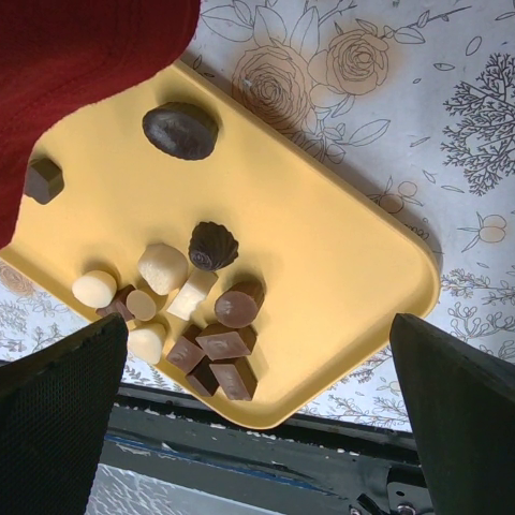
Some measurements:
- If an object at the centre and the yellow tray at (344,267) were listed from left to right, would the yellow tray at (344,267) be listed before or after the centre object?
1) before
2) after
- 2
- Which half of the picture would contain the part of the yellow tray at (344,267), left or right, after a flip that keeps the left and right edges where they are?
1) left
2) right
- 2
